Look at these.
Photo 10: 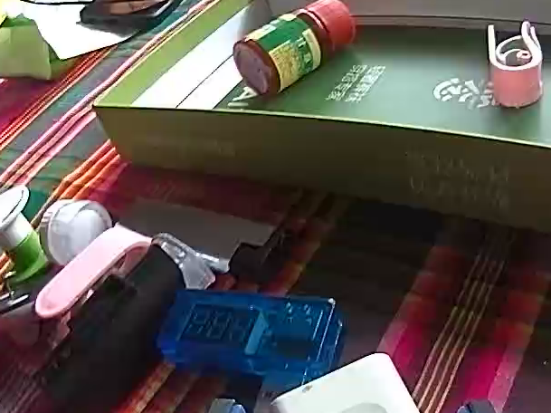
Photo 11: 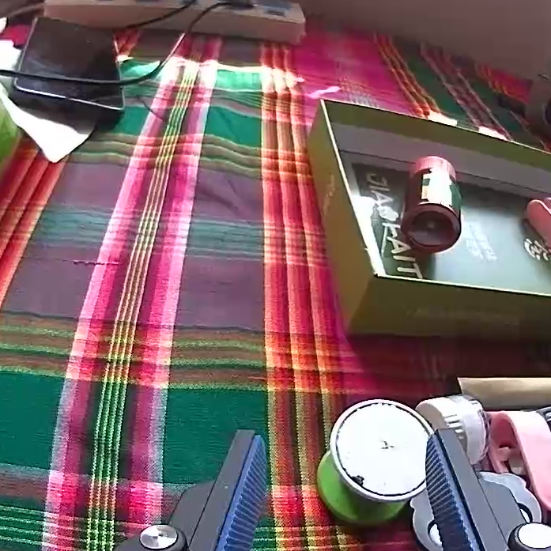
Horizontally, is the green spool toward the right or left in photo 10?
left

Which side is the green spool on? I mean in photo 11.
right

